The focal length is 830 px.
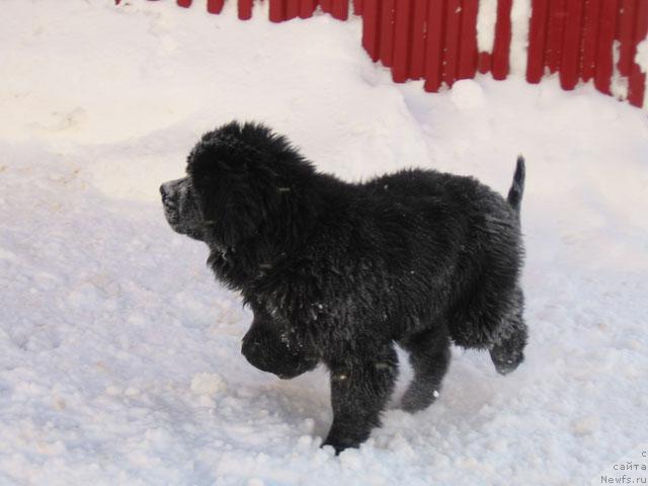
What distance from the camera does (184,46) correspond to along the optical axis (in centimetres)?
660

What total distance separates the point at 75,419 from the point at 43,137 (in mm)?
3383

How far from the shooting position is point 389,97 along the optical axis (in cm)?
607

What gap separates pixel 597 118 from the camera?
6293 mm

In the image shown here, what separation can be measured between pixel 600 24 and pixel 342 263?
4.06m

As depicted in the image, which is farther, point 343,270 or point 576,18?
point 576,18

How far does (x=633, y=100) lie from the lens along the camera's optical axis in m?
6.41

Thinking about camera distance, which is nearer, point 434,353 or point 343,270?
point 343,270

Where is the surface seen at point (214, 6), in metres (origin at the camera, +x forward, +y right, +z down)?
(6.73, -0.89, -1.91)

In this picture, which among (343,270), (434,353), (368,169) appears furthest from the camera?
(368,169)

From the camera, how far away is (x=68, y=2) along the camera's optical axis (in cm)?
688

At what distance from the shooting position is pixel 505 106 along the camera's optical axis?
6395mm

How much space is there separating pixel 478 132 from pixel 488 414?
2.92 metres

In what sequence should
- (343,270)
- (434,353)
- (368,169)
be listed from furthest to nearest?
(368,169)
(434,353)
(343,270)

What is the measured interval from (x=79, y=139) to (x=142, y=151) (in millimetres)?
581

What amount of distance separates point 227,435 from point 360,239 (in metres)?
0.98

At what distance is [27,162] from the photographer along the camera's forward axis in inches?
237

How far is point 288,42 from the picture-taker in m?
6.54

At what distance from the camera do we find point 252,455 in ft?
10.5

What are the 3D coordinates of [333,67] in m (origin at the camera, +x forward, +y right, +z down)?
(6.36, 0.07, -1.34)

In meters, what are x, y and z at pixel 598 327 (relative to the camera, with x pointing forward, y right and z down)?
(4.65, 1.54, 0.47)

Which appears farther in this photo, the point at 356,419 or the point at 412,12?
the point at 412,12

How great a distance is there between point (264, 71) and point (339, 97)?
647mm
